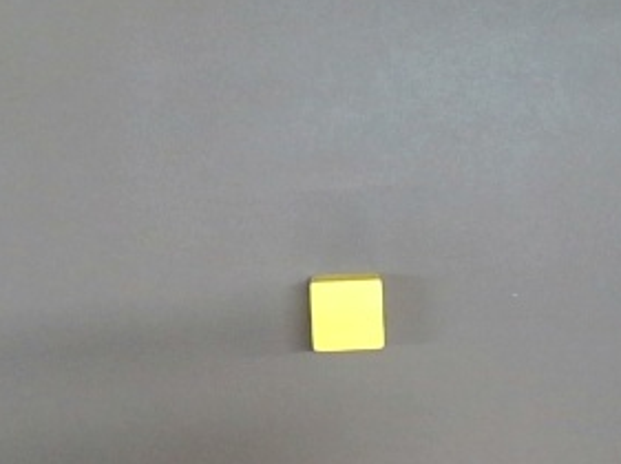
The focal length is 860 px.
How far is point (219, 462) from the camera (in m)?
0.675
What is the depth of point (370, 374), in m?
0.662
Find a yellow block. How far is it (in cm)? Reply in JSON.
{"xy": [348, 303], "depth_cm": 60.8}
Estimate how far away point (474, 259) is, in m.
0.647
